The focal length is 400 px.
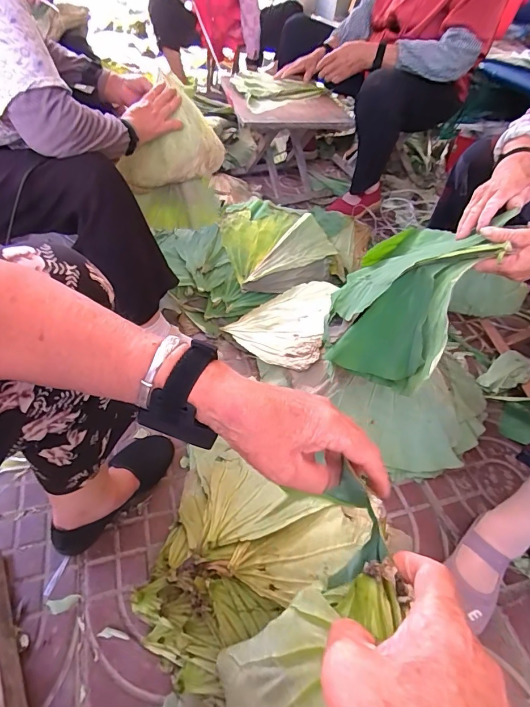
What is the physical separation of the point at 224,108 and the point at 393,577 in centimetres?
179.4

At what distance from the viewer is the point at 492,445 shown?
883 mm

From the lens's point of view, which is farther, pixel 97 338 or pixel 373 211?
pixel 373 211

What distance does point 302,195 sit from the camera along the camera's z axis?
1453mm

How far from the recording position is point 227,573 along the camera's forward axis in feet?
1.690

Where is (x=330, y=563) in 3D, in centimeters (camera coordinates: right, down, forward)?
(8.9, 29.0, 58.9)

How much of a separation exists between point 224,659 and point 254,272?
770mm

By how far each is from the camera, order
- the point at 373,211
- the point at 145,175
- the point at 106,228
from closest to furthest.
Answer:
1. the point at 106,228
2. the point at 145,175
3. the point at 373,211

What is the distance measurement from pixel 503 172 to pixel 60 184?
0.713 metres

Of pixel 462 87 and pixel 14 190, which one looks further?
pixel 462 87

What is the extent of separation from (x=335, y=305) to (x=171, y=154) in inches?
20.24

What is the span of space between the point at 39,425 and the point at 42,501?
15.45 inches

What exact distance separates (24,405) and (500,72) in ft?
5.615

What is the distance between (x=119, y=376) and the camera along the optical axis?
0.288 m

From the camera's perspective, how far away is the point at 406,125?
1.248 m

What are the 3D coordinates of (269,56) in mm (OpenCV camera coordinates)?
(22, -1591, 2046)

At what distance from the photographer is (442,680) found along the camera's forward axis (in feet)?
0.617

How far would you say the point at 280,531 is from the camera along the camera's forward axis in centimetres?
59.0

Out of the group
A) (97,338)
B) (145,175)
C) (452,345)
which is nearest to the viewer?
(97,338)

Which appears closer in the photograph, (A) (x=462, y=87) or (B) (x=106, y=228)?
(B) (x=106, y=228)

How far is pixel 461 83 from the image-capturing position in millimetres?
1180

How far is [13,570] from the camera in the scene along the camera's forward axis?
632 millimetres

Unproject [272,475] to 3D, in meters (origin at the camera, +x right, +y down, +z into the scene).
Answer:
(0.005, 0.084, 0.287)
